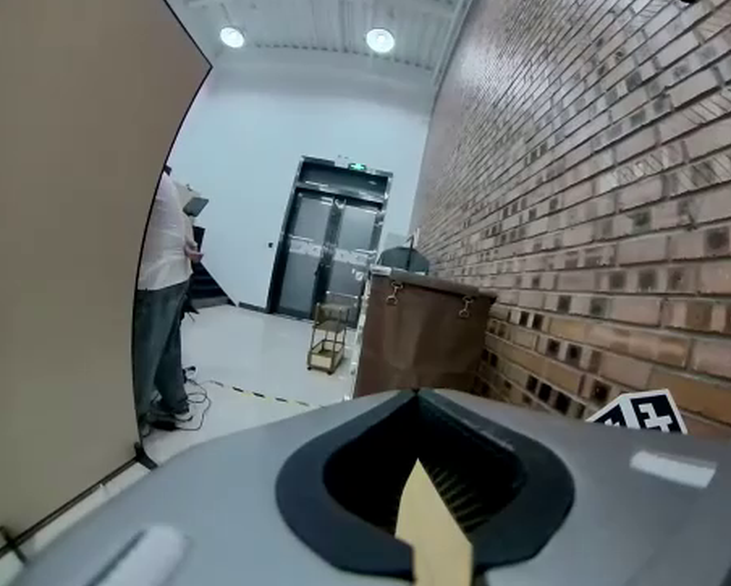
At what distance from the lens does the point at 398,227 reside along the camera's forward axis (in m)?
4.363

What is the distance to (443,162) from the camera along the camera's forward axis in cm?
229.7

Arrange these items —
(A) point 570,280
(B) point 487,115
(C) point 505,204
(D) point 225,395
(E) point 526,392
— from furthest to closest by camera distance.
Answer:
(D) point 225,395 → (B) point 487,115 → (C) point 505,204 → (E) point 526,392 → (A) point 570,280

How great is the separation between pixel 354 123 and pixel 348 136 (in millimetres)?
318

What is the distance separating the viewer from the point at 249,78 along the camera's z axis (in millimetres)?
4124

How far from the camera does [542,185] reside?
24.89 inches

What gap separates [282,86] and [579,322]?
6.172 meters

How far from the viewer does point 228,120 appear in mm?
4216

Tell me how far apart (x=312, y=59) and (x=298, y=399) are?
6285 mm

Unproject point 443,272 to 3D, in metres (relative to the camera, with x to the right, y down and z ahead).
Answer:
(0.563, -0.145, 1.692)

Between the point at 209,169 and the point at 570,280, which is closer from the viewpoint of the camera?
the point at 570,280

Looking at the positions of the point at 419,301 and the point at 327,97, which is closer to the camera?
the point at 419,301

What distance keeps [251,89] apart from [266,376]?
5.632 meters

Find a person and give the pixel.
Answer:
[159,305]

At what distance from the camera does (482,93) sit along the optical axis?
1.318 metres

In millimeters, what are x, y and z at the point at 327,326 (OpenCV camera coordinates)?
(-424, 367, 2729)

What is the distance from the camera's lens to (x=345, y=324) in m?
2.851

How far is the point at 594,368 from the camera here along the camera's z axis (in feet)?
1.225
